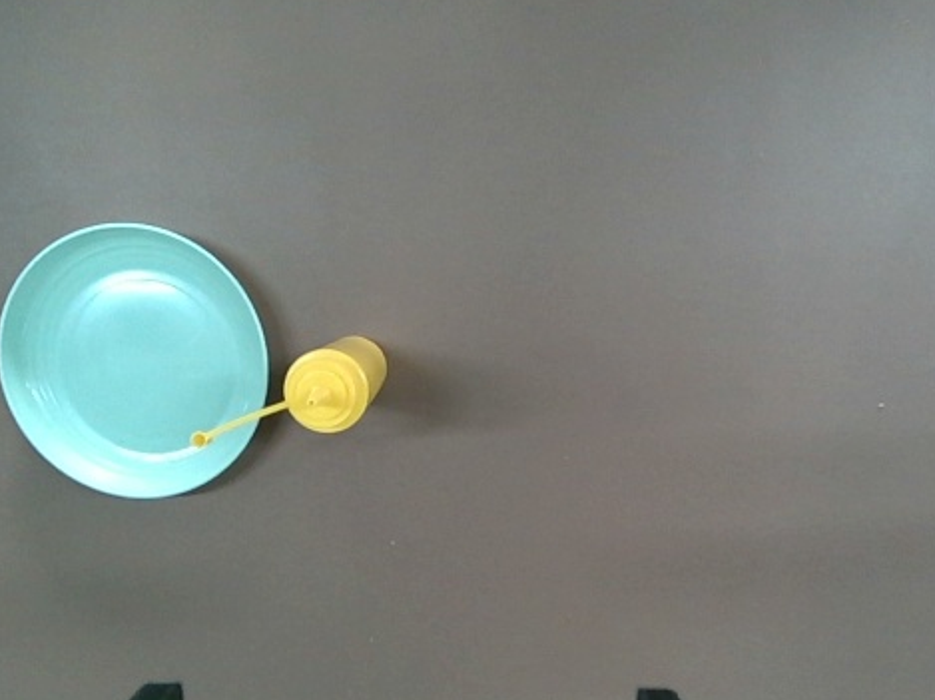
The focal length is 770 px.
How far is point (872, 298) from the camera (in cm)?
55.7
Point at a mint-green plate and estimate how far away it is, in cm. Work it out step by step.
Pixel: (132, 346)
Endpoints: (133, 224), (133, 497)
Size in the image = 497 − 224 = 273 px
Real size ≈ 19.9 cm
Depth = focal length × real size / size in the image = 770 × 19.9 / 273 = 56.1 cm
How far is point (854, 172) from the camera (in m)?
0.54
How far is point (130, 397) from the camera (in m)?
0.58
